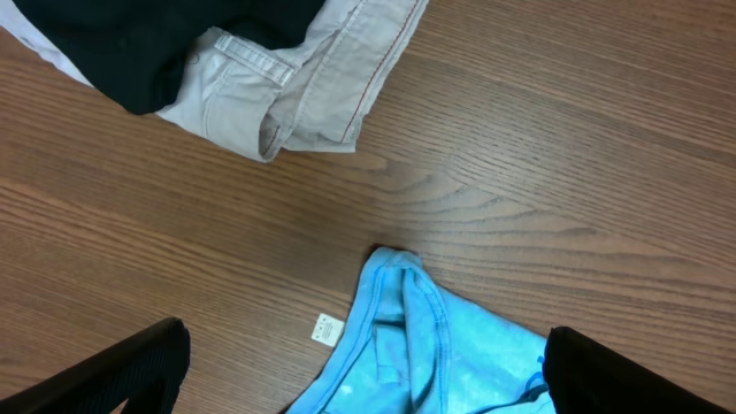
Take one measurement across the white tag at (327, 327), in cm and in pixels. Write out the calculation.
Actual span ≈ 2.5 cm
Edge pixels: (321, 343), (332, 318)
Span in pixels = √((332 − 321)² + (343 − 318)²) = 27 px
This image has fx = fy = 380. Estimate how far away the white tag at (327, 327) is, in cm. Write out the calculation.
Depth = focal length × actual span / span in pixels = 380 × 2.5 / 27 = 35.2 cm
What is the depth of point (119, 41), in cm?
19.1
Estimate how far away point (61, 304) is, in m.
0.341
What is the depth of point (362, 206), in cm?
32.0
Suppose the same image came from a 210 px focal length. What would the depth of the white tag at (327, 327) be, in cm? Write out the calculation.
Depth = focal length × actual span / span in pixels = 210 × 2.5 / 27 = 19.4 cm
